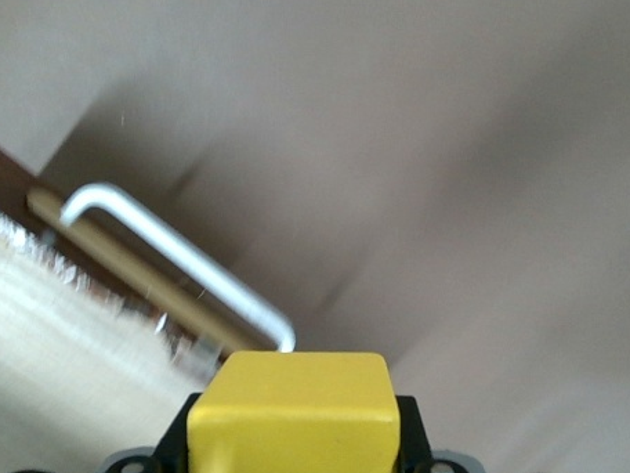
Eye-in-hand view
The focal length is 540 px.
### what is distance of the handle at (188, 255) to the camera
Close to 340 mm.

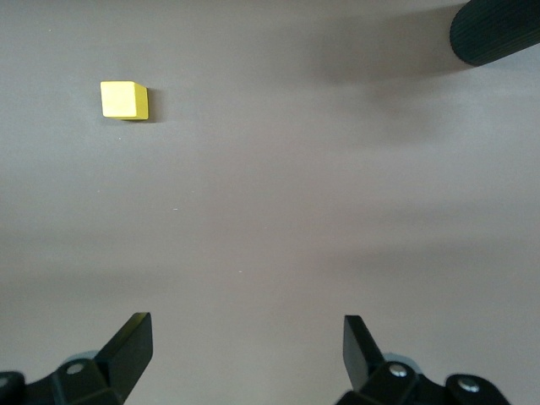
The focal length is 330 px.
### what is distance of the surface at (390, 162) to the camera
Close to 529 mm.

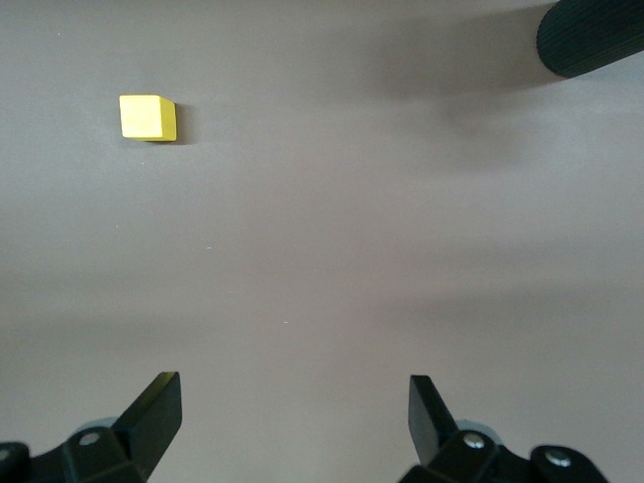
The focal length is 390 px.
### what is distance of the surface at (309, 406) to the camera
Close to 589 mm.

